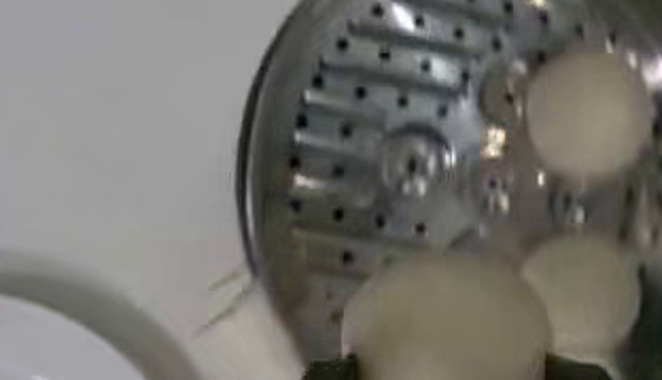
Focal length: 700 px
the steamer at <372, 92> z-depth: 15.4 in
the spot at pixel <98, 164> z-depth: 20.1 in
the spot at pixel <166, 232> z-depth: 20.4 in
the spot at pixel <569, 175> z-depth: 15.8 in
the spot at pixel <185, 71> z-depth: 20.4 in
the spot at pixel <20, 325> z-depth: 19.2 in
